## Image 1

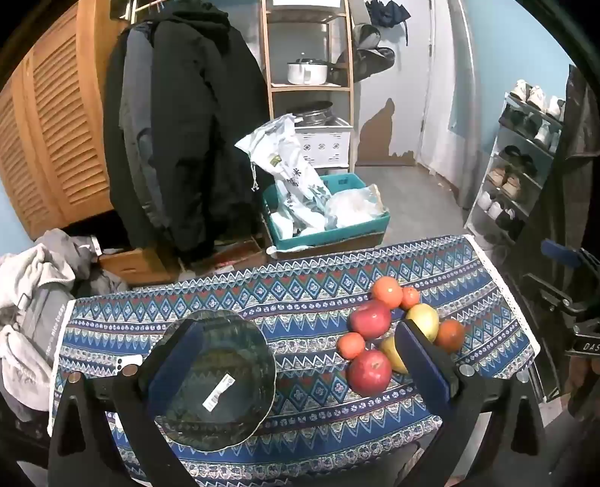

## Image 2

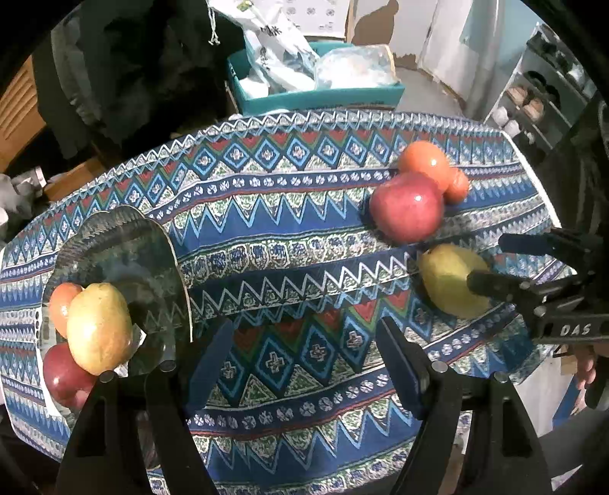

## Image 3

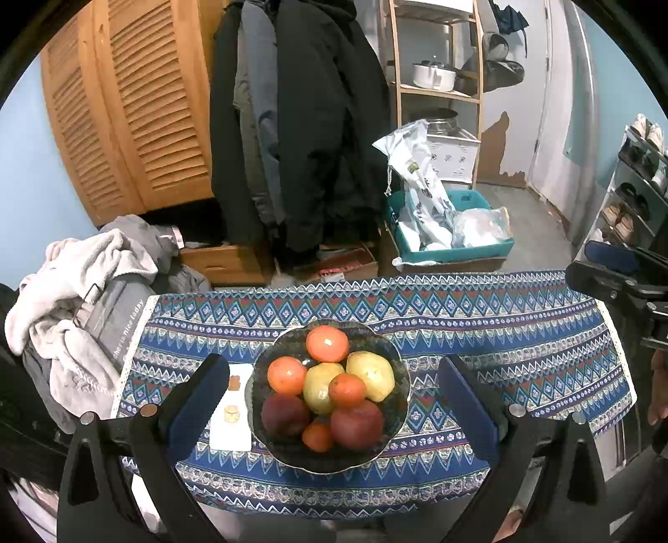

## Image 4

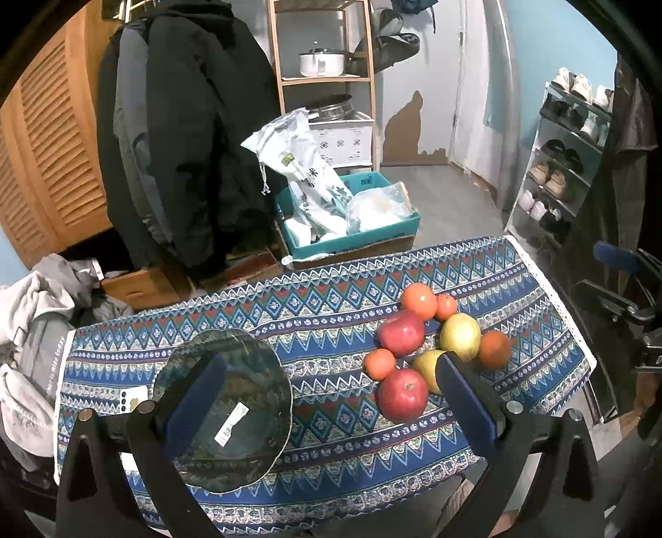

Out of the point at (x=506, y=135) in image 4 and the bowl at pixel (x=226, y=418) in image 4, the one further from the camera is the point at (x=506, y=135) in image 4.
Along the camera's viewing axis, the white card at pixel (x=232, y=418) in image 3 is 35.0 cm out.
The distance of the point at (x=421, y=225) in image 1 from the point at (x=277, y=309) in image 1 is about 110.1 cm.
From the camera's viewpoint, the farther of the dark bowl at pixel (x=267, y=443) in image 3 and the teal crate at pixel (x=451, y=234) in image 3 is the teal crate.
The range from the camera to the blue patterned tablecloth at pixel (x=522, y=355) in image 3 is 37.7 cm.
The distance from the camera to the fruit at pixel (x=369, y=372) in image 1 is 28.7 cm.
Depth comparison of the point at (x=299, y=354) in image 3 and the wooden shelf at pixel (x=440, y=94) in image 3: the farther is the wooden shelf at pixel (x=440, y=94) in image 3.
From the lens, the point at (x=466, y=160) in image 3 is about 70.3 cm away.
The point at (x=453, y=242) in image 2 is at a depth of 23.6 cm.
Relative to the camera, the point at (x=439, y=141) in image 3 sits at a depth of 66.7 cm.
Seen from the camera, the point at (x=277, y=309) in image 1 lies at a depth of 40.8 cm.
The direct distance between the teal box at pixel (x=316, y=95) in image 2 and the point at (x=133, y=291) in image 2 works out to 40.7 cm.
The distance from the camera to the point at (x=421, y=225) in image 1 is 119.7 cm.
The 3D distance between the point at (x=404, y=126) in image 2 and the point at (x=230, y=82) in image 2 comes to 35.7 cm.
